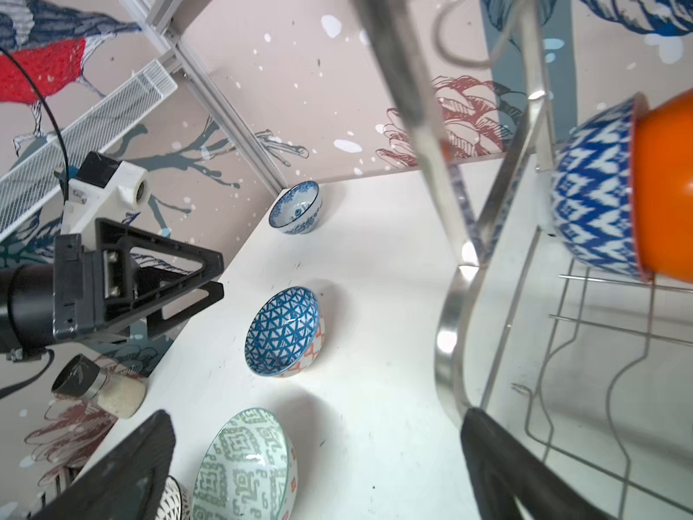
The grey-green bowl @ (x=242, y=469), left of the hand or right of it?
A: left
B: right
A
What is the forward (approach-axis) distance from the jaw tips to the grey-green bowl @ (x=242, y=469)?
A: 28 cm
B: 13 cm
B
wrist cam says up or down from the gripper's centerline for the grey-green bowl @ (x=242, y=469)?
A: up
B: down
B
